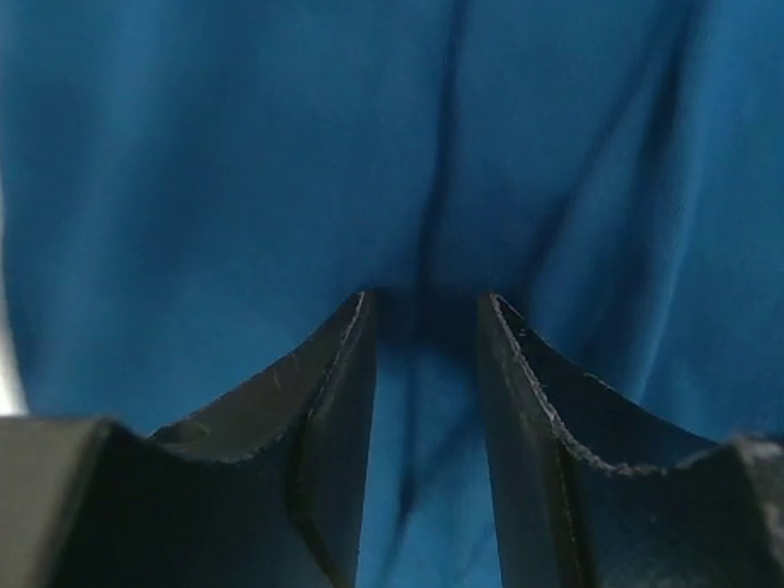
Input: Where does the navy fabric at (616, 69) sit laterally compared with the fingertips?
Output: 0.035 meters right
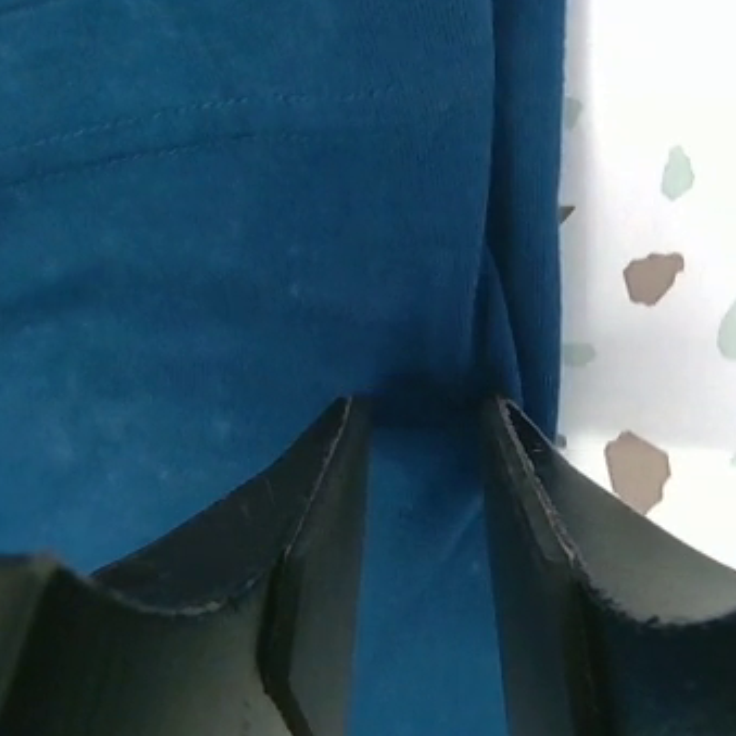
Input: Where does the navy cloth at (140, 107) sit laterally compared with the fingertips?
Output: 0.047 meters left
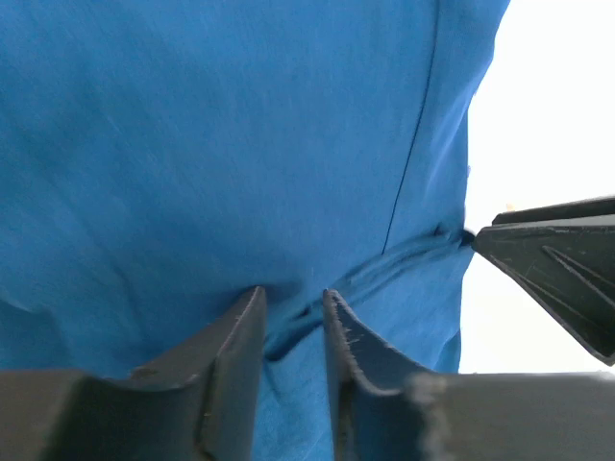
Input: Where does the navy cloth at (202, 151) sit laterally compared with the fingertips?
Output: 0.026 meters left
